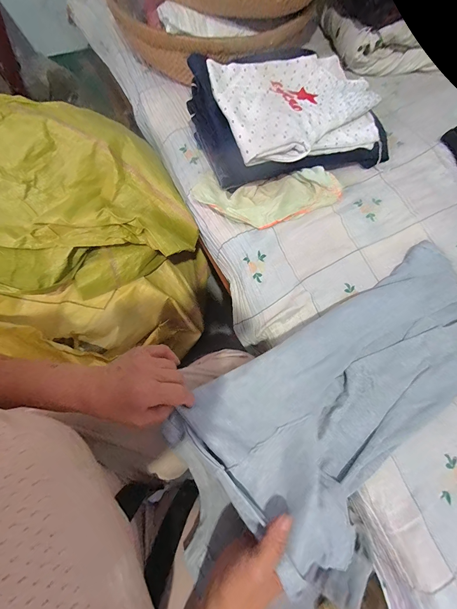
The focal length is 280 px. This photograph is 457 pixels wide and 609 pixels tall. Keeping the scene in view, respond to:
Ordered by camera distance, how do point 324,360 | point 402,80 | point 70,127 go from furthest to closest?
point 402,80 → point 70,127 → point 324,360

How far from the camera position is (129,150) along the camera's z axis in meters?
0.572

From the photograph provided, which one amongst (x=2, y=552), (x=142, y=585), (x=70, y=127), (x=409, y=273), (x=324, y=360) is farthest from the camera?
(x=70, y=127)

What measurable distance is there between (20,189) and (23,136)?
0.317 ft

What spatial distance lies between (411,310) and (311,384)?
0.761 ft

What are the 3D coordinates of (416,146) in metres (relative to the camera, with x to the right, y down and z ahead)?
(0.420, -0.352, 0.615)

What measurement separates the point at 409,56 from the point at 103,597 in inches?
44.29

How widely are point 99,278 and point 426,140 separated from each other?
2.605 feet

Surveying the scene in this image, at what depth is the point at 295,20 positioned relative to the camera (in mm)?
559

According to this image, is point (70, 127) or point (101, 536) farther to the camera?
point (70, 127)

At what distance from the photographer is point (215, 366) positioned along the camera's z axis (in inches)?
17.95

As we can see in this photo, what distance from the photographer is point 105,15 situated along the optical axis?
0.713 metres

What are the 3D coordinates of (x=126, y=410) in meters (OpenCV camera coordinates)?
(-0.107, 0.111, 0.290)

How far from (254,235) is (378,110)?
1.590 feet

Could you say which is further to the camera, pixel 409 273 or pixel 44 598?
pixel 409 273

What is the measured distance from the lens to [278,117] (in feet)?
1.635

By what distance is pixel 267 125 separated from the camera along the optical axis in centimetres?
49.2

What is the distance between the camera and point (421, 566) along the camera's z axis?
35.7 cm

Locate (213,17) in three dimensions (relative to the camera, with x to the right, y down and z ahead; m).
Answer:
(-0.031, -0.568, 0.546)

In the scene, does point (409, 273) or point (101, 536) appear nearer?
point (101, 536)

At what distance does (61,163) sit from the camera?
0.550 m

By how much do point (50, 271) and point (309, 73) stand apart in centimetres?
67.7

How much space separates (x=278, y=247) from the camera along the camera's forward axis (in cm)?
52.8
